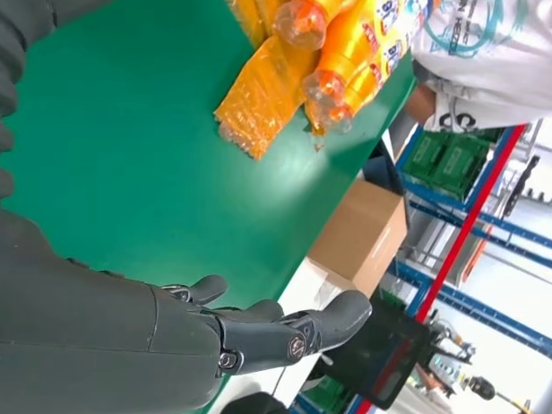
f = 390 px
**How far into the scene is the point at <194, 27>, counting from the camera?
a) 38.6 centimeters
b) 129.8 centimeters
c) 70.8 centimeters**
a

**So how far away from us is the point at <416, 150> in this picture?
a) 258.7 centimeters
b) 140.4 centimeters
c) 476.9 centimeters
d) 76.1 centimeters**
a

**Estimate the camera's range to the point at <384, 31>.
a) 160.3 centimeters
b) 52.9 centimeters
c) 92.1 centimeters
d) 279.2 centimeters**
b

